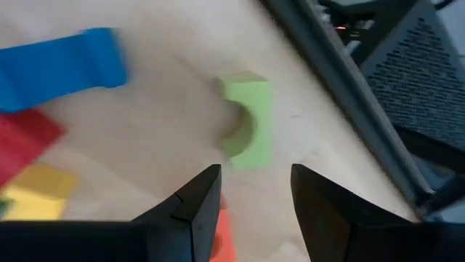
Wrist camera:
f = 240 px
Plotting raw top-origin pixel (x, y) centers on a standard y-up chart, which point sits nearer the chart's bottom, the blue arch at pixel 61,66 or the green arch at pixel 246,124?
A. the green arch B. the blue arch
B.

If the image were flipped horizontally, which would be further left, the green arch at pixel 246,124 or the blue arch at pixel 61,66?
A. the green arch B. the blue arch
A.

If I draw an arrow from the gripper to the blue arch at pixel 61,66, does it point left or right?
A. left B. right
A.

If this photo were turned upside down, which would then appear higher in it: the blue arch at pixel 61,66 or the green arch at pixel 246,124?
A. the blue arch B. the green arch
B.

